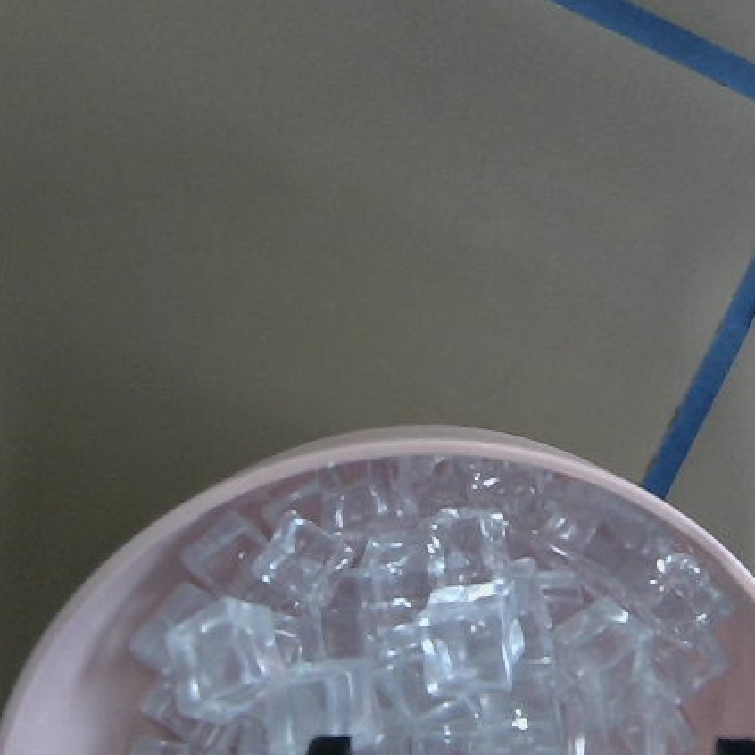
Question: Can you estimate how wide the ice at (222,648) actually is?
A. 15 mm B. 27 mm
Answer: B. 27 mm

